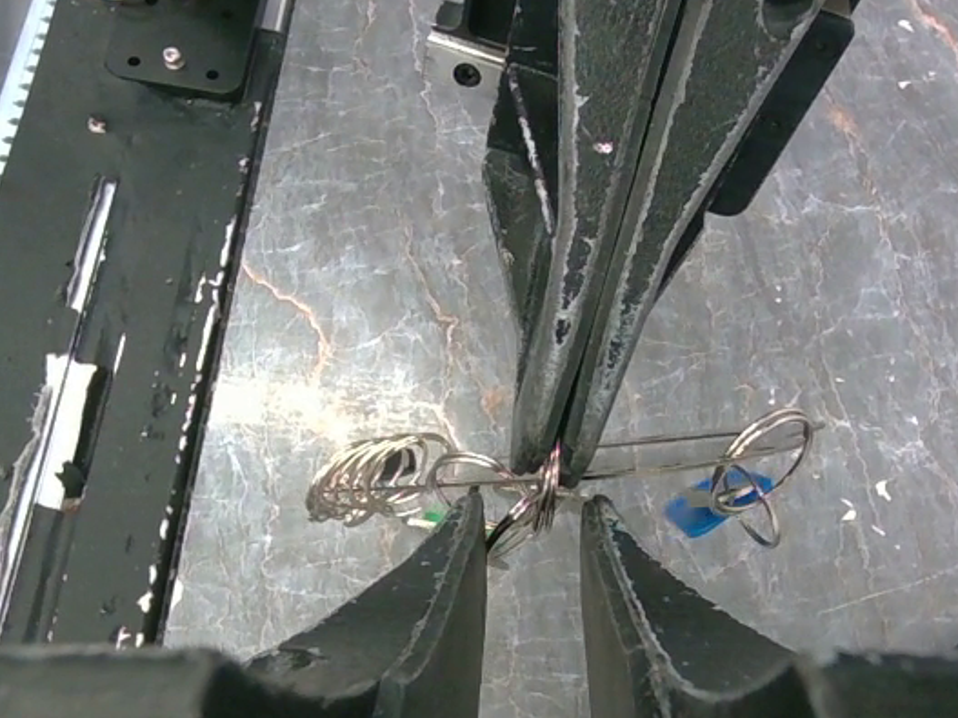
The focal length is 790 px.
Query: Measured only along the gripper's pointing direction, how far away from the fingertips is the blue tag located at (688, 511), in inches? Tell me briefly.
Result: The blue tag located at (688, 511): 5.4in.
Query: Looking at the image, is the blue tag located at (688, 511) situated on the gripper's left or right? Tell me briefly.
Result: Right.
